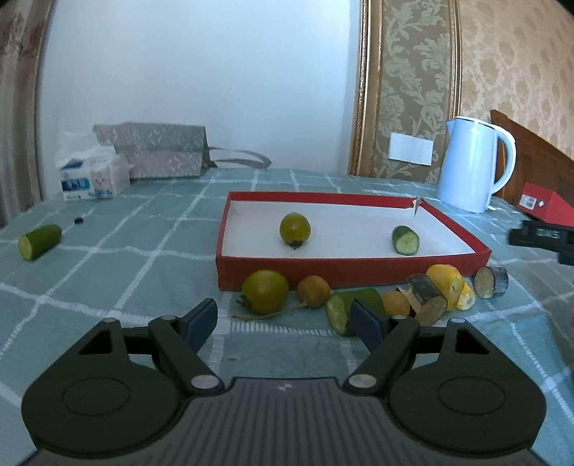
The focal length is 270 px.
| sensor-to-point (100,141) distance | 19.0 in |
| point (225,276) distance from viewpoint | 8.7 in |
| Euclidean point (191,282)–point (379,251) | 8.4 in |
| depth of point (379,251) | 12.2 in |
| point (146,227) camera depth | 12.8 in |
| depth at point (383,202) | 16.4 in |
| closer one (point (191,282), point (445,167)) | point (191,282) |
